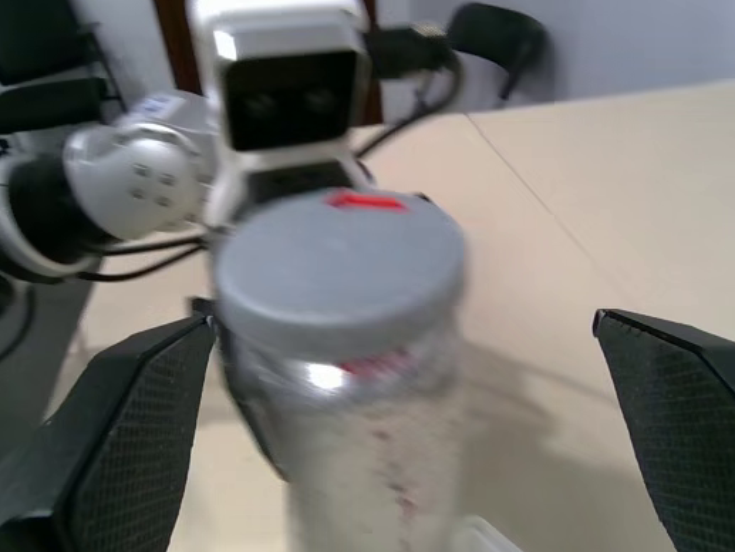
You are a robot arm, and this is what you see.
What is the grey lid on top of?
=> The grey lid is on top of a clear cylindrical container.
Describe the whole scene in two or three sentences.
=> A clear cylindrical container with a grey lid and red markings stands close to the camera, between two dark textured gripper fingers. Behind it are white and black robot parts with cables, beside a pale tabletop. Dark chairs and a light wall can be seen in the blurry background.
Say which is nearer to the lens: the point at x=101, y=423 or the point at x=651, y=359. Tell me briefly.
=> That would be the point at x=101, y=423.
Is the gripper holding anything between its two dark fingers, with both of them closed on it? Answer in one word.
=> No
What's the camera's distance to the point at x=196, y=373? Round it. Tell me briefly.
=> It's 4 inches away.
Need depth of the lid located at x=340, y=271 from the camera. Round it. Tell me briefly.
=> 4 inches or so.
